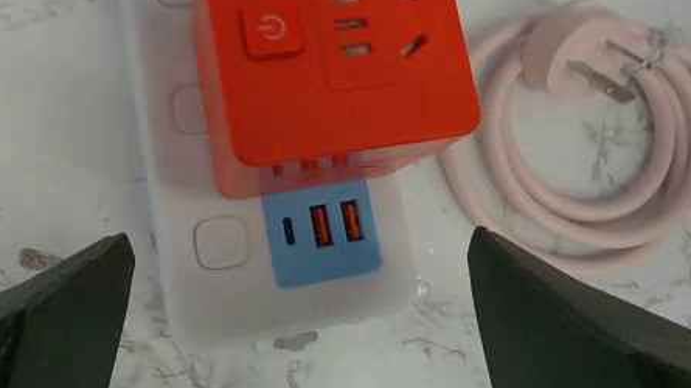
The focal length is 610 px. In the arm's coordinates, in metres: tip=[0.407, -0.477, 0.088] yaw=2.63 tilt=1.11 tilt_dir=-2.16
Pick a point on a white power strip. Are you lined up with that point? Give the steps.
White power strip: pixel (225, 298)
Where the gripper would land if it went straight down: (281, 258)
Error right in the picture ≈ -0.016 m
Error up in the picture ≈ -0.012 m
Picture right, in the arm's axes = (cos(yaw), sin(yaw)) = (cos(2.63), sin(2.63)) = (-0.872, 0.490)
Picture up, in the arm's axes = (-sin(yaw), cos(yaw)) = (-0.490, -0.872)
Move = error right × picture right + error up × picture up = -0.016 × (-0.872, 0.490) + (-0.012) × (-0.490, -0.872) = (0.020, 0.003) m
Goal = tip + move = (0.407, -0.477) + (0.020, 0.003) = (0.427, -0.474) m
Length of the move = √(0.020² + 0.003²) = 0.02022 m
Lined up (within 0.02 m)? 0.02022 ≥ 0.02, so no
